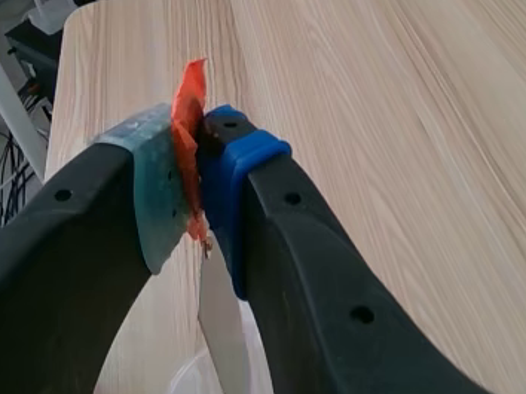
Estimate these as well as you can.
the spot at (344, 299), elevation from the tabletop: 324 mm
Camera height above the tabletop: 389 mm
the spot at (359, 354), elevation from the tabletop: 327 mm
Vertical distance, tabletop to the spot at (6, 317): 328 mm
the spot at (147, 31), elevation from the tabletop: 0 mm
